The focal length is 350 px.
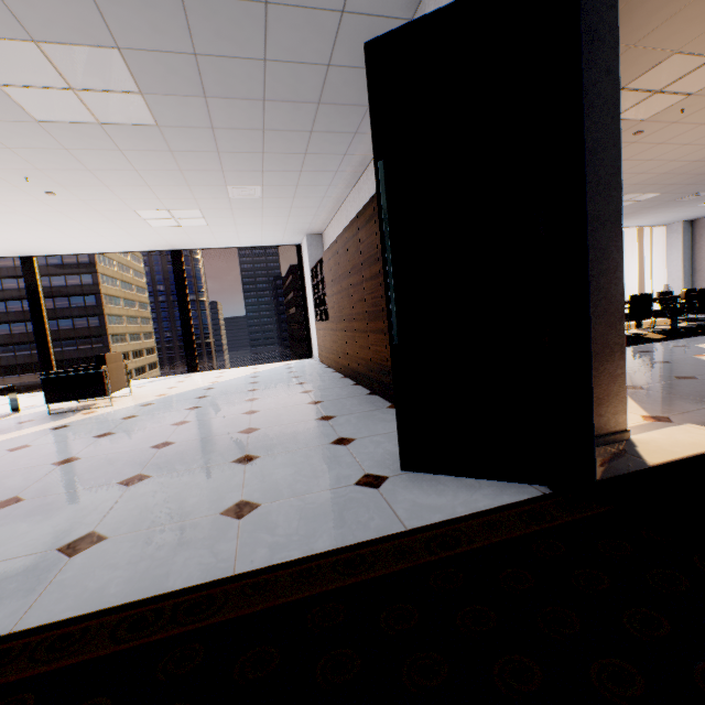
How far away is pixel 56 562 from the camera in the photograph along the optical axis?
5.27 ft

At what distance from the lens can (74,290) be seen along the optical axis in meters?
57.6

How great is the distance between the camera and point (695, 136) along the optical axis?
16.0 ft

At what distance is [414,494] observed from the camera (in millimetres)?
1900

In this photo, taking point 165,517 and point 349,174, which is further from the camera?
point 349,174

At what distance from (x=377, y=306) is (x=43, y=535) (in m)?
3.15

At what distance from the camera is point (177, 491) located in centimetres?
221

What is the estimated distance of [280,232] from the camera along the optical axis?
7871 mm

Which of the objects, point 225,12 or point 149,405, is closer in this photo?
point 225,12

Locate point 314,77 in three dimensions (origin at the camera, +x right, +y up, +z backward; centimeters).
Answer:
(-32, 231, -296)

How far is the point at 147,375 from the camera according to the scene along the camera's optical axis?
76.1 m

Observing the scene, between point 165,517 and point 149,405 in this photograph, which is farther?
point 149,405

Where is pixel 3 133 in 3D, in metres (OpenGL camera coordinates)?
(-3.28, 2.06, -3.32)

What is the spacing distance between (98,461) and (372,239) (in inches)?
128

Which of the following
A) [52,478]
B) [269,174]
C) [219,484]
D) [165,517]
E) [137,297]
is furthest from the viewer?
[137,297]

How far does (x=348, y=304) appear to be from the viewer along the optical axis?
16.8 feet

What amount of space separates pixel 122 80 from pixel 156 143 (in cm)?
99

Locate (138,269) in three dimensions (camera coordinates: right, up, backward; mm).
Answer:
(-47903, 18595, -78812)

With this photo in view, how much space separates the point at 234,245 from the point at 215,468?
723cm

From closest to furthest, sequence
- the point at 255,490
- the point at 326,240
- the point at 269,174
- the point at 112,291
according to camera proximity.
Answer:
the point at 255,490 → the point at 269,174 → the point at 326,240 → the point at 112,291

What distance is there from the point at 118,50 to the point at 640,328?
1090 centimetres

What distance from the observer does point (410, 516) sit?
170 cm

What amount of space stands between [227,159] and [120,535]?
4083 millimetres
